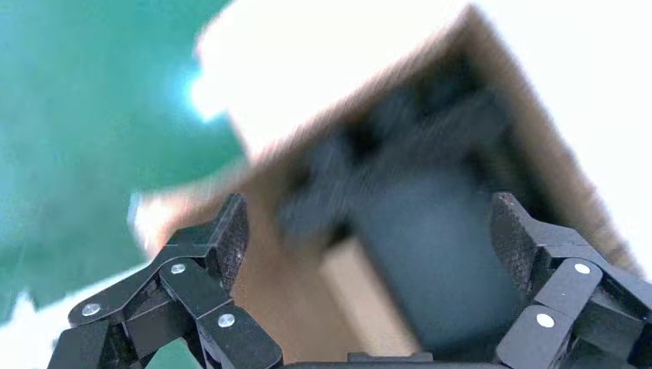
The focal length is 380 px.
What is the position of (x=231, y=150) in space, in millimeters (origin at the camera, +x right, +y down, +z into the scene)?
(-119, -43, 481)

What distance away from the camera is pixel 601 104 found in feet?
1.14

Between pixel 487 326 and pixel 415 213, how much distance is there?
157 mm

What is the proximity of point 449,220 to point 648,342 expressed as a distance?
1.100 feet

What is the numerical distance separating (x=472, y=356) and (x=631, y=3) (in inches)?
15.21

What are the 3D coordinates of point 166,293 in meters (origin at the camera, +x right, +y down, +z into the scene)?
(-0.044, 0.030, 0.105)

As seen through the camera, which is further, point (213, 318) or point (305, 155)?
point (305, 155)

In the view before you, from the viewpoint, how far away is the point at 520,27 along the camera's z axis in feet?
1.17

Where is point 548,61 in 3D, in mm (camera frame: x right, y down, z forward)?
(214, -118, 353)

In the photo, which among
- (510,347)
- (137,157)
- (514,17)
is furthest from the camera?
(137,157)

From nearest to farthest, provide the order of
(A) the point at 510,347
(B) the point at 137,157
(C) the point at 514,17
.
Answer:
(A) the point at 510,347, (C) the point at 514,17, (B) the point at 137,157

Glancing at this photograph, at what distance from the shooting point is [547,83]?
359mm

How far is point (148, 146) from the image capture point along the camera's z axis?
518 millimetres

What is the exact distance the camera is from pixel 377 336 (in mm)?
472

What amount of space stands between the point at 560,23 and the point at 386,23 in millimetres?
164

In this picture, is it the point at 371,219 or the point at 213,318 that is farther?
the point at 371,219

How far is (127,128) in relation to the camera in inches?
20.57

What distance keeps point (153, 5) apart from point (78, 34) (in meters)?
0.13

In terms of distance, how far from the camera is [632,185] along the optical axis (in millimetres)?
352

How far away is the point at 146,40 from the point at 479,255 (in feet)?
1.59

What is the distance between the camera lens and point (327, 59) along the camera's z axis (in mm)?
420

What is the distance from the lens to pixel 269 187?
400mm

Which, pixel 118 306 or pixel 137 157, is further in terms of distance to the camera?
pixel 137 157
